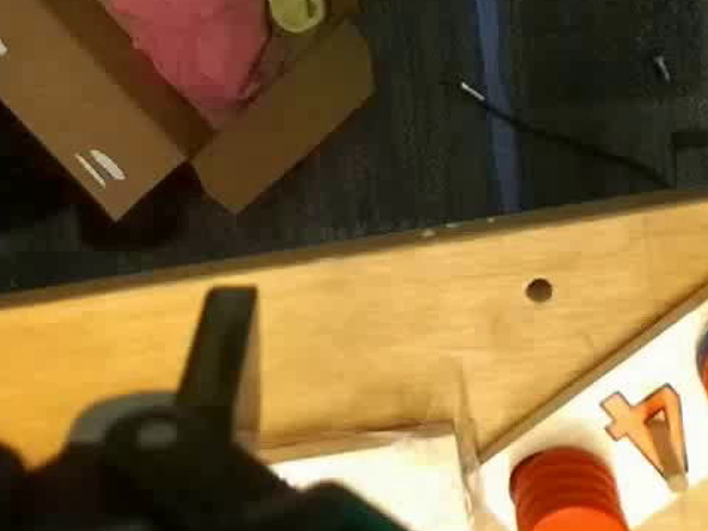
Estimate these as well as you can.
(1) Is the spot at (121, 112) more distant from the camera than 2000 mm?
Solution: nope
(2) Report the point-to-point distance between the spot at (503, 49) and the spot at (115, 165). Use a full sentence.
Solution: As the crow flies, the spot at (503, 49) to the spot at (115, 165) is 463 mm.
(3) Is the spot at (115, 165) more than 2000 mm from where the picture was taken?
Solution: nope
(4) Which of the spot at (314, 48) or the spot at (503, 49) is the shorter distance from the camera? Use a full sentence.
Solution: Of the spot at (314, 48) and the spot at (503, 49), the lower depth value goes to the spot at (314, 48).
(5) depth of the spot at (610, 417)
Use a full sentence.
Solution: Relative to the camera, the spot at (610, 417) sits at a depth of 396 mm.
(6) How much extra depth does the spot at (344, 27) have over the spot at (482, 330)? Use a full sentence.
Solution: The depth gap between the spot at (482, 330) and the farther spot at (344, 27) is 658 mm.
